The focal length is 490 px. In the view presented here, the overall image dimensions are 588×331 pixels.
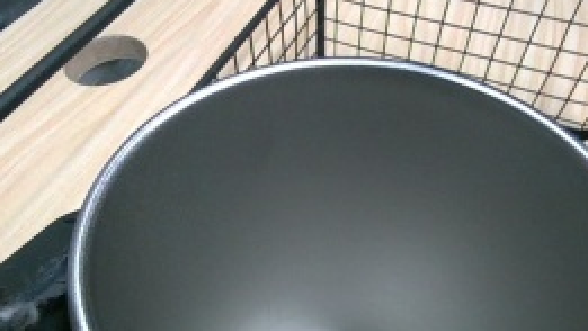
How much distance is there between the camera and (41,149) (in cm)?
25.3

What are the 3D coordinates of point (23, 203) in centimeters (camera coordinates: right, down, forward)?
(-12.7, 1.8, 22.9)

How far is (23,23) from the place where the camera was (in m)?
0.334

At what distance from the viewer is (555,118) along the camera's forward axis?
0.839 ft

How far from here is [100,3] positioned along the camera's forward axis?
345 millimetres

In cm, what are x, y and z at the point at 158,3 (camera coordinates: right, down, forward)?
(-9.3, -11.1, 34.2)

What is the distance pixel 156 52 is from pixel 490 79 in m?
0.198

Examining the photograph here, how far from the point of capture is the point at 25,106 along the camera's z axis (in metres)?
0.275

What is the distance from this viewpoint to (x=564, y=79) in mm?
276

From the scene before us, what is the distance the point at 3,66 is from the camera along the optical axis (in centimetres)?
30.3

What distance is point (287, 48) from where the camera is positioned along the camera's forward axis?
0.965 feet

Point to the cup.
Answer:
[361,260]

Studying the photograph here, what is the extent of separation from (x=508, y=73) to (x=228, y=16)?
178 millimetres

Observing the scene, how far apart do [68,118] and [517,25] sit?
10.80 inches
